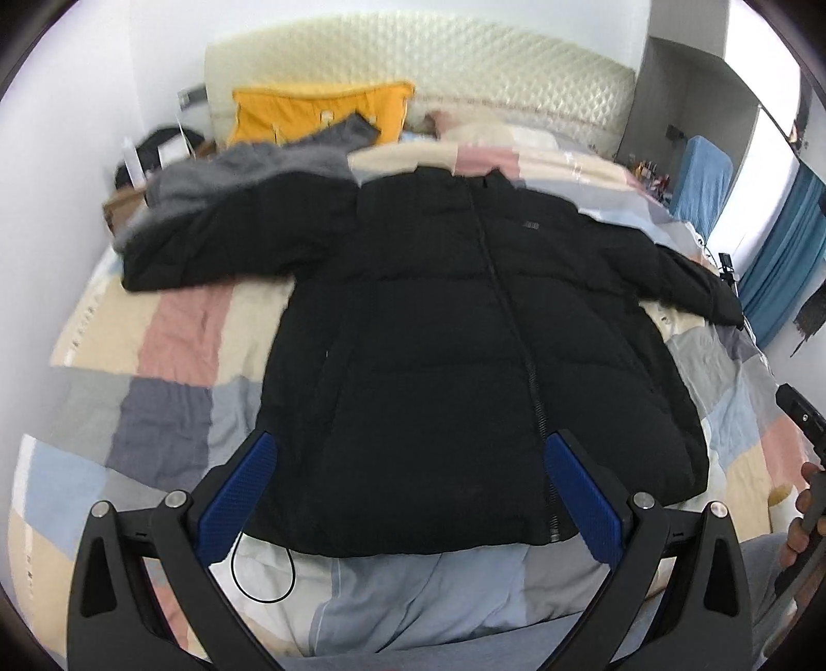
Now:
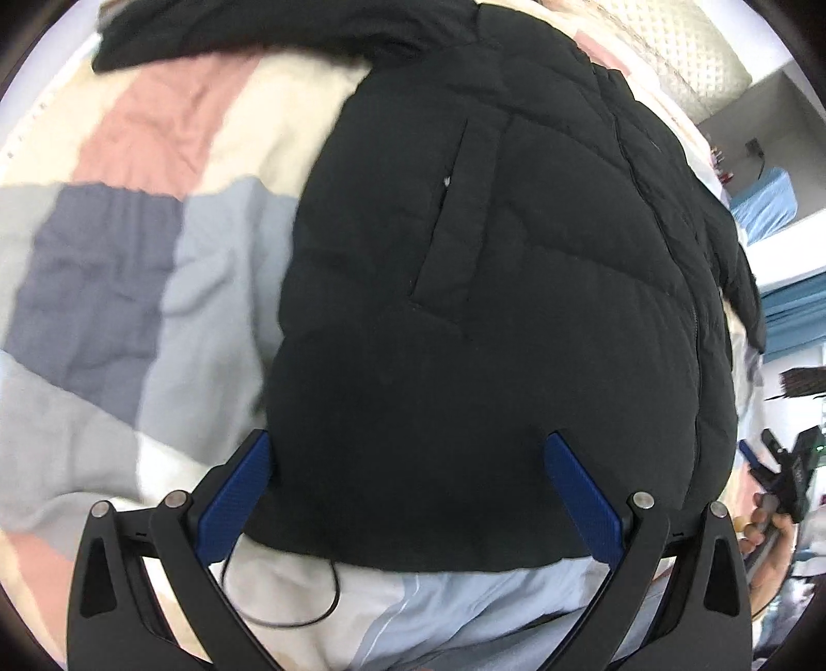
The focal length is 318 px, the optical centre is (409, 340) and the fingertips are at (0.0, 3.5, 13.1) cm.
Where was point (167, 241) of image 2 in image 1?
[205, 410]
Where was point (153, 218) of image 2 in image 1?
[196, 398]
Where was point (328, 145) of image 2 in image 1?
[273, 347]
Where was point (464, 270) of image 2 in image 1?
[332, 404]
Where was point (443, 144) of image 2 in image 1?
[328, 329]
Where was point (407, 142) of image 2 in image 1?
[308, 336]
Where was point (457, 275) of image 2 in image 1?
[328, 408]
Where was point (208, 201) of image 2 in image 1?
[222, 388]
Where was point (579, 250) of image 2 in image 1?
[415, 364]
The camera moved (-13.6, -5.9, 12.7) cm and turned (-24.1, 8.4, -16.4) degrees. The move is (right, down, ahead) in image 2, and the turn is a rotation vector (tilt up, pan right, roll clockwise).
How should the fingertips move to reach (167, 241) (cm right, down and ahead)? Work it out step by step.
In image 1: (205, 410)
Lens distortion: too large to triangulate
Estimated depth ≈ 15.1 cm
Right of the camera ≈ -15.4 cm
Down from the camera ≈ -6.3 cm
From the fingertips = (right, down, depth) - fingertips = (-15.4, -6.3, 15.1) - (0.0, 3.5, 13.1) = (-15.4, -9.8, 2.0) cm
Would closing now pinch that exact spot? no
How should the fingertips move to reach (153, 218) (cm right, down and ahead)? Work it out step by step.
In image 1: (196, 398)
Lens distortion: too large to triangulate
Estimated depth ≈ 15.3 cm
Right of the camera ≈ -17.6 cm
Down from the camera ≈ -8.4 cm
From the fingertips = (right, down, depth) - fingertips = (-17.6, -8.4, 15.3) - (0.0, 3.5, 13.1) = (-17.6, -11.9, 2.2) cm
Would closing now pinch that exact spot? no
